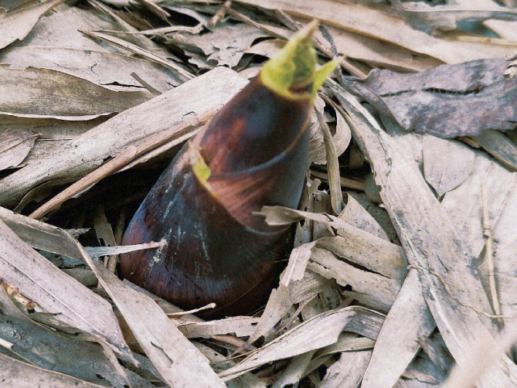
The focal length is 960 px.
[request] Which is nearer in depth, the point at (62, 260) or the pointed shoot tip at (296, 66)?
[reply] the pointed shoot tip at (296, 66)
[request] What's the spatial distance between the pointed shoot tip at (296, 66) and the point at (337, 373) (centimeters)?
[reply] 11.5 centimetres
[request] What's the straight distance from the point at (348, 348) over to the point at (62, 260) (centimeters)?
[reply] 10.5 centimetres
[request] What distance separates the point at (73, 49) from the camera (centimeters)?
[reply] 37.3 centimetres
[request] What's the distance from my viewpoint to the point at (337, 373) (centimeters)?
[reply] 33.3 centimetres
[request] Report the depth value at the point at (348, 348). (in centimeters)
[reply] 33.7 centimetres
